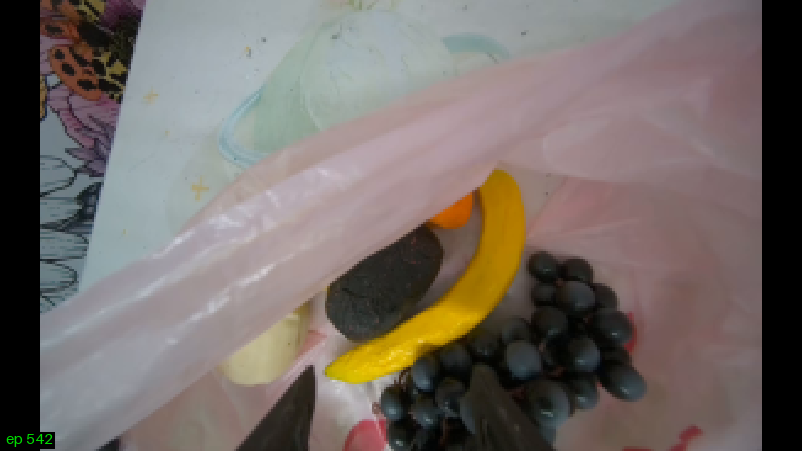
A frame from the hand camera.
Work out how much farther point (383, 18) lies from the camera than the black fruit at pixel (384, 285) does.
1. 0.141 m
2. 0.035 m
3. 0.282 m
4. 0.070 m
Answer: 4
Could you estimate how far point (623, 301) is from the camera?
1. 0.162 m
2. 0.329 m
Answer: 1
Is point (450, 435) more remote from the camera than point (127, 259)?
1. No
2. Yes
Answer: 1
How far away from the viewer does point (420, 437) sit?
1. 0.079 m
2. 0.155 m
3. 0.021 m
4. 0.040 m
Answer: 2
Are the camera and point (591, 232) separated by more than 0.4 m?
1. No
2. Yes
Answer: 1
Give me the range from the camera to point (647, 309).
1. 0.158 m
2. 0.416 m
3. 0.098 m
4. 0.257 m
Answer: 1
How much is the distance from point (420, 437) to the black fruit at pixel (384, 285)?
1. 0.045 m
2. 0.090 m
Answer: 2
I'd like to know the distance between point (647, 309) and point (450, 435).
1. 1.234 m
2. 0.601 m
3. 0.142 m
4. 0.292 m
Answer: 3
